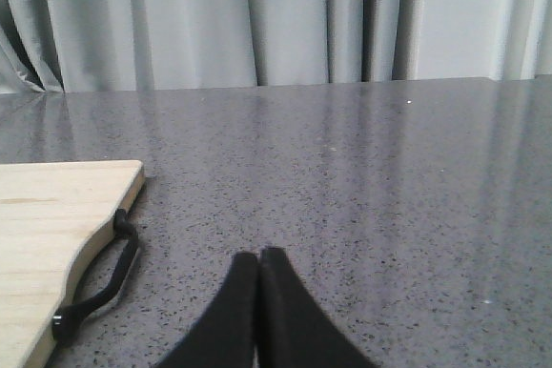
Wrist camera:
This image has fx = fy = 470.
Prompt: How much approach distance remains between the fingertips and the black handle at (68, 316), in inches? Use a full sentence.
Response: The black handle at (68, 316) lies ahead of the gripper tips, along the gripper axis, by 3.6 in.

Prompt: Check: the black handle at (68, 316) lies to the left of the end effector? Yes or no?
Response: yes

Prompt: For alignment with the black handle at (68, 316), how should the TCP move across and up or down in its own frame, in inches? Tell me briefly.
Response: Go 3.7 in to the left and 3.3 in down.

